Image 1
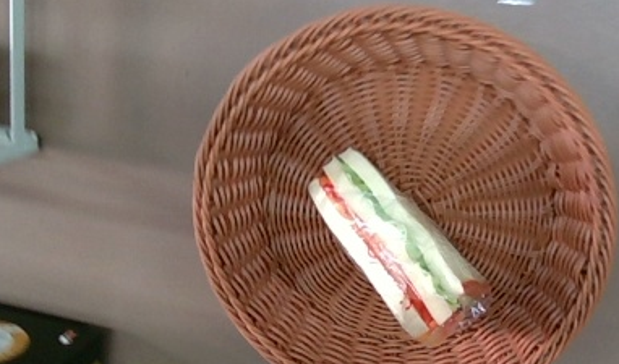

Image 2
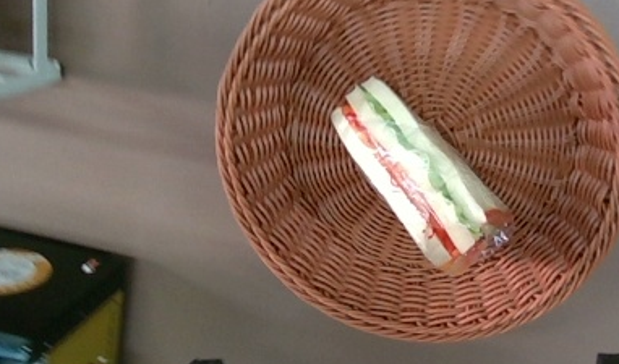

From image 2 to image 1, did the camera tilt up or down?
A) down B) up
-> B)
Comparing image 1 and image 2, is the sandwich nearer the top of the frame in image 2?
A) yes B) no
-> A)
